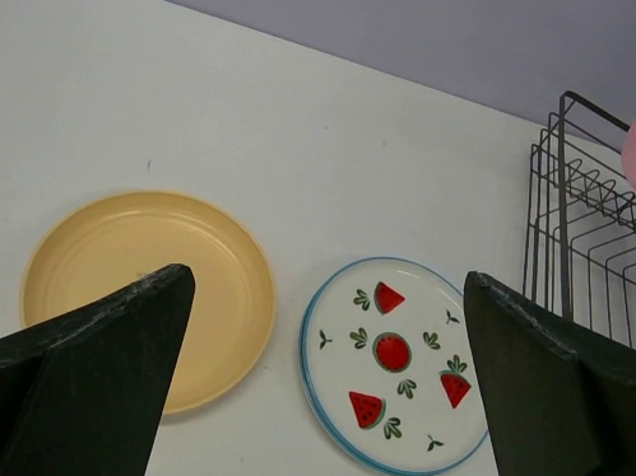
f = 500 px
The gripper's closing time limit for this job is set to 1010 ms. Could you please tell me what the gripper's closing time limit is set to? 1010 ms
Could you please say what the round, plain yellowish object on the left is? It is a plain yellowish plate.
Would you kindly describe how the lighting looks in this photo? The lighting is soft and rather dim, but the objects are still clearly visible.
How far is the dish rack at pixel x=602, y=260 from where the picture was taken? Somewhere near 68.8 cm.
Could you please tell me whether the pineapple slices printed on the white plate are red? The fruit printed on the white plate is watermelon rather than pineapple, and it is red.
